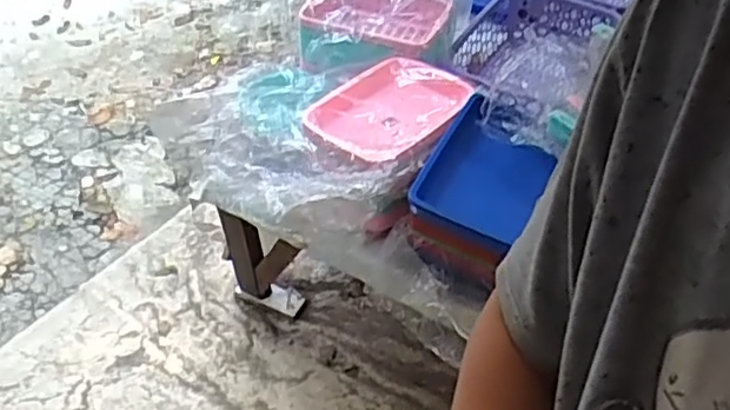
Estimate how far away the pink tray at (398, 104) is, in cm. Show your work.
Edge pixels: (302, 122), (473, 88)
Physical span ~ 33.7 cm
Span in pixels = sqrt((473 - 302)**2 + (122 - 88)**2) = 174 px
Focal length ~ 720 px
Depth = focal length * physical span / span in pixels = 720 * 33.7 / 174 = 139.4 cm
